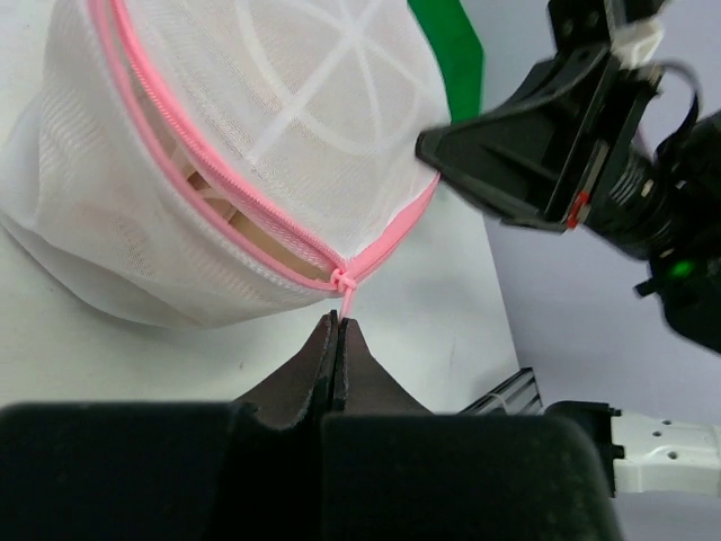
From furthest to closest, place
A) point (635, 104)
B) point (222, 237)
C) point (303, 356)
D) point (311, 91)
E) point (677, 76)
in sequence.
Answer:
point (677, 76)
point (635, 104)
point (311, 91)
point (222, 237)
point (303, 356)

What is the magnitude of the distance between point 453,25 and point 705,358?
2.168 feet

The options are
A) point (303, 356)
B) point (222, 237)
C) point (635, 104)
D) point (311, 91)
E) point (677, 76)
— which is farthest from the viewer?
point (677, 76)

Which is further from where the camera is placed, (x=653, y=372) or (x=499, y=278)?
(x=499, y=278)

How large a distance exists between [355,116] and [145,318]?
0.489 feet

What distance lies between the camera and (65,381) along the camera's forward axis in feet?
0.679

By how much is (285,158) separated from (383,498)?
0.128 meters

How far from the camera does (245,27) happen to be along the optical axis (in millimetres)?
139

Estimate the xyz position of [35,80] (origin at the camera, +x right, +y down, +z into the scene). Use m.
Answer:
(-0.168, -0.100, 0.226)

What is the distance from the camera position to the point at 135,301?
0.718ft

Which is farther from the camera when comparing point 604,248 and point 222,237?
point 604,248

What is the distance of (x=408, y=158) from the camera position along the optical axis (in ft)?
0.671

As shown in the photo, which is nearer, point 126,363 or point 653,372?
point 126,363

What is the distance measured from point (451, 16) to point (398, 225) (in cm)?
72.4

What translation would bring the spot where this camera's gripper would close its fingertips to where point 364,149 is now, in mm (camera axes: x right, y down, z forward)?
(8, -67, 27)

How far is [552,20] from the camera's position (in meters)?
0.282

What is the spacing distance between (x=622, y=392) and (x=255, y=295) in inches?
28.27

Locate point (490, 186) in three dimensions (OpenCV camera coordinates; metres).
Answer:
(0.070, -0.046, 0.232)

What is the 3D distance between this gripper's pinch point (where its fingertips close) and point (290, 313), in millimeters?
193

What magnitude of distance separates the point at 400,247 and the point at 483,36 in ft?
1.782

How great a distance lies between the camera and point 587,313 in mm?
709

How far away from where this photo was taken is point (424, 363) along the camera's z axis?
0.478 metres

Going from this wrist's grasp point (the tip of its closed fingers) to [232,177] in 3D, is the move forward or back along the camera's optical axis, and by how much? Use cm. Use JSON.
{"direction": "back", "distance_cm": 2.4}

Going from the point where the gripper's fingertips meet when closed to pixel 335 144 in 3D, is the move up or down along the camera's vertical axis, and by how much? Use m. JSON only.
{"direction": "up", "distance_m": 0.065}

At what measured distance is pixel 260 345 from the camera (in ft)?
1.001

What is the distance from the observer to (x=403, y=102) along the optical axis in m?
0.201

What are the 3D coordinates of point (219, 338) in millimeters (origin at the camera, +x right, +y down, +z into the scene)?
(-89, 41, 280)
